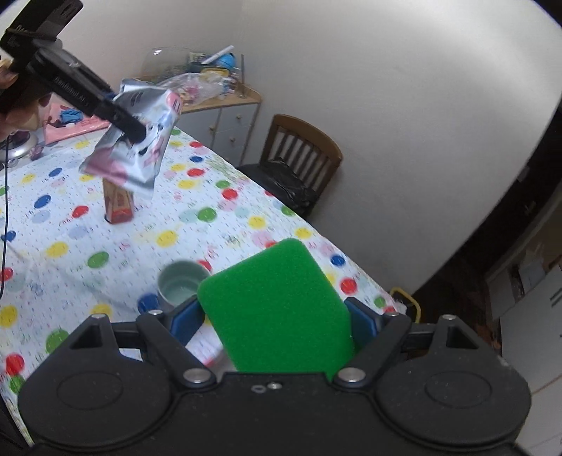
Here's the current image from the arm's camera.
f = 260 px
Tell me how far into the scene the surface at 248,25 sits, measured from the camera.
103.2 cm.

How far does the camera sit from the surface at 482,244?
212.3 cm.

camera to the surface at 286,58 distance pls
104.9 cm.

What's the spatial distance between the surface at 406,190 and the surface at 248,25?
116.6 cm.

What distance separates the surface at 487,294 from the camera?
200.2 cm.

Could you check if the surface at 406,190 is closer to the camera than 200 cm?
Yes.

